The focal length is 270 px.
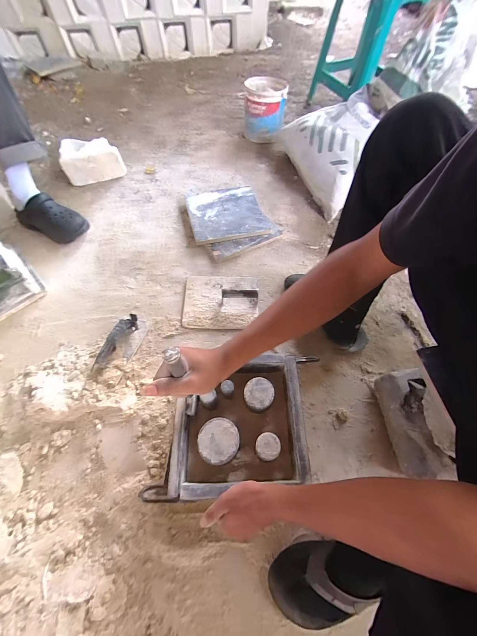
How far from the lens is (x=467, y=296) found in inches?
13.99

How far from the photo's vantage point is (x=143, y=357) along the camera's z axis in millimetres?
680

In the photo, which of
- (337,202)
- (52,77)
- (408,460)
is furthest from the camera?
(52,77)

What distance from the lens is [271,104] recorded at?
1036 mm

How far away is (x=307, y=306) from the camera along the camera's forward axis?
38.2 centimetres

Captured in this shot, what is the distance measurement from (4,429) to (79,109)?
1382 millimetres

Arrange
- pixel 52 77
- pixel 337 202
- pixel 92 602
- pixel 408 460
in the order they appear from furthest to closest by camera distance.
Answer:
1. pixel 52 77
2. pixel 337 202
3. pixel 408 460
4. pixel 92 602

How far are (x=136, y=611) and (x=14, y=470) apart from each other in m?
0.334

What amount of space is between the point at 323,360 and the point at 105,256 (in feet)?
2.289

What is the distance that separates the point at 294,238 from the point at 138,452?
0.746 m

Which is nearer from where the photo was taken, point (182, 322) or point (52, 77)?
point (182, 322)

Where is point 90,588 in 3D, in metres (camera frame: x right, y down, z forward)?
(-0.243, 0.442, 0.471)

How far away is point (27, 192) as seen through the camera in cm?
75.1

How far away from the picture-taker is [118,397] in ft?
2.010

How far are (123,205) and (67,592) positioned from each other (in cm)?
95.7

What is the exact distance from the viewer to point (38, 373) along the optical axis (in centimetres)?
63.7

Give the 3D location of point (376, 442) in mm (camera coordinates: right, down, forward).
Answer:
(307, 271, 595)

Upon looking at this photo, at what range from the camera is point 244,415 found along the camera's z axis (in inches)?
22.24

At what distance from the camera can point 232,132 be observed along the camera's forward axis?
3.857 feet

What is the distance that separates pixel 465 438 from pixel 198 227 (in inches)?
31.11

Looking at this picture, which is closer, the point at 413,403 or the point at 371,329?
the point at 413,403

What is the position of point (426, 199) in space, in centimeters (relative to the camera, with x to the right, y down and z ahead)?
(18.9, -12.0, 25.5)

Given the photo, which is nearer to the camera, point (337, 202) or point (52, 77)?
point (337, 202)
